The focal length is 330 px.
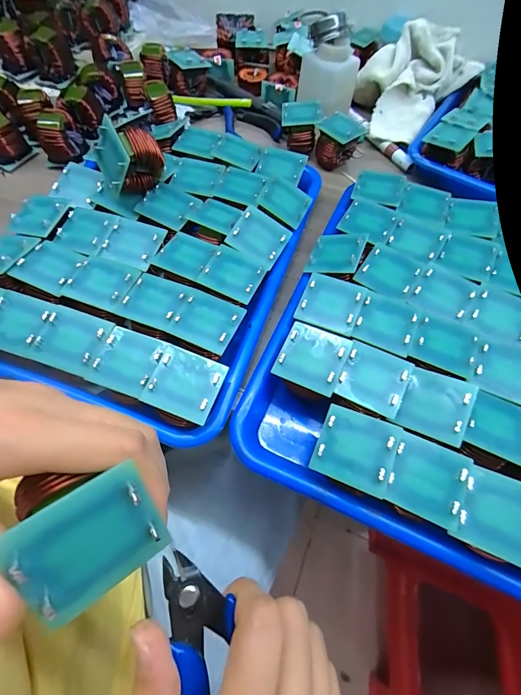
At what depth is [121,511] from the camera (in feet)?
0.40

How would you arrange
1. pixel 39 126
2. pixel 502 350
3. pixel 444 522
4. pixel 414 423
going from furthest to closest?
pixel 39 126
pixel 502 350
pixel 414 423
pixel 444 522

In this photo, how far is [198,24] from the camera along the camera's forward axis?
488mm

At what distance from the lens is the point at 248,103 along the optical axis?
0.45 metres

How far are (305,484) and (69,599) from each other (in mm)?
141

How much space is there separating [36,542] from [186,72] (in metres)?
0.56

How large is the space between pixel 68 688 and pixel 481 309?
1.260ft

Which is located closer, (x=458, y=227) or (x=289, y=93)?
(x=458, y=227)

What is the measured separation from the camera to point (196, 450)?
352mm

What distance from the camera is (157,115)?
0.41 metres

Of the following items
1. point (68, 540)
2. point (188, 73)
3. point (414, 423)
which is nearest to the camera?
point (68, 540)

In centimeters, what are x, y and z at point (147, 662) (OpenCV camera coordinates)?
(-3.8, 10.4, 10.9)

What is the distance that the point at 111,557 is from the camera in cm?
12.2

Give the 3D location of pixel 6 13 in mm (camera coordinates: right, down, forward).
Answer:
(-354, -466, 460)

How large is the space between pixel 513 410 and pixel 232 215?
277 millimetres

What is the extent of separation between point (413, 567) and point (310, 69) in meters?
0.84

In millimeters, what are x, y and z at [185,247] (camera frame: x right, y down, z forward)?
(-66, -89, 292)

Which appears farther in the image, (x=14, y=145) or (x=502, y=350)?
(x=14, y=145)

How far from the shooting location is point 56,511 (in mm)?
109

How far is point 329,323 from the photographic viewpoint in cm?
25.7

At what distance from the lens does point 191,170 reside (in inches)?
13.41

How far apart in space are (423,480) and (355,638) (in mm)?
899

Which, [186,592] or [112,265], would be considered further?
[112,265]
